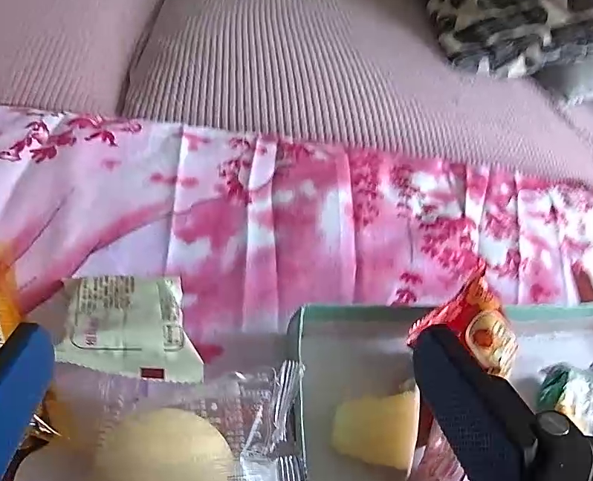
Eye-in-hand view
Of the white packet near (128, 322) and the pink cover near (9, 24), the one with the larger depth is the pink cover.
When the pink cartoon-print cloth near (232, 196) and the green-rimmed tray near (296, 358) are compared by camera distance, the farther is the pink cartoon-print cloth.
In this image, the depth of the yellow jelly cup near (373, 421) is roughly 190 mm.
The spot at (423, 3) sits 641 mm from the camera.
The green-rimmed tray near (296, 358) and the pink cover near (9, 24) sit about 478 mm from each other.
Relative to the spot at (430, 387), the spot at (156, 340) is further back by 69 mm.
